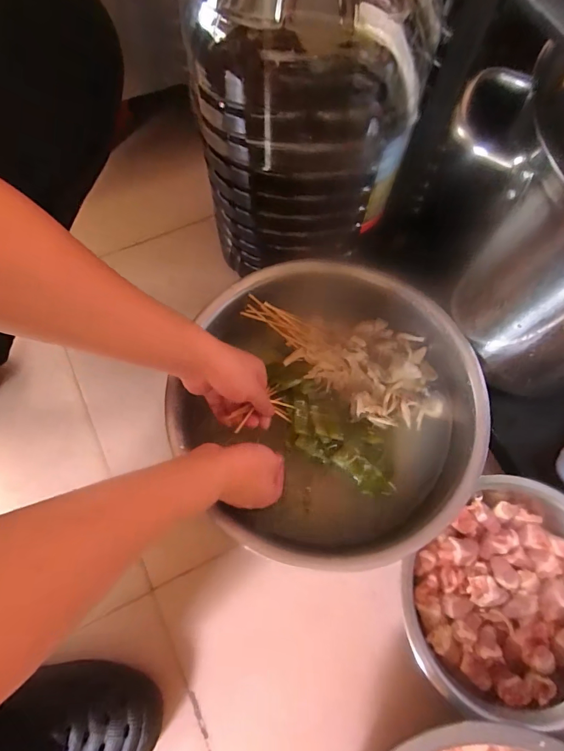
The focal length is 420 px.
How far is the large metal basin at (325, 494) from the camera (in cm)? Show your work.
Opposite edges: (164, 413), (489, 413)
Physical size ≈ 42.1 cm
Size in the image = 489 - 164 = 325 px
Depth = focal length · physical size / size in the image = 420 · 42.1 / 325 = 54.4 cm
